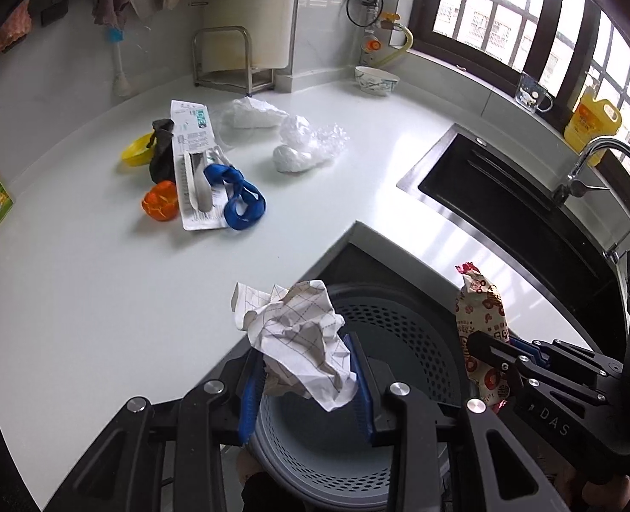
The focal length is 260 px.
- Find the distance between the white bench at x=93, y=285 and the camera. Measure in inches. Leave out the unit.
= 7.6
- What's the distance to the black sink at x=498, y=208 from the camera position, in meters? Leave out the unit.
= 0.559
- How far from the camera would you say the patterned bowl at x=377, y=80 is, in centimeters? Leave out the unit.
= 52.1
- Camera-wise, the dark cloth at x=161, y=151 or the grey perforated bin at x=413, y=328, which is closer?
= dark cloth
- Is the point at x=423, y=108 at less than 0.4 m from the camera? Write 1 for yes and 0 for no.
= 0
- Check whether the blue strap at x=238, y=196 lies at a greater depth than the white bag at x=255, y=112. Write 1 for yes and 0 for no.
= 0
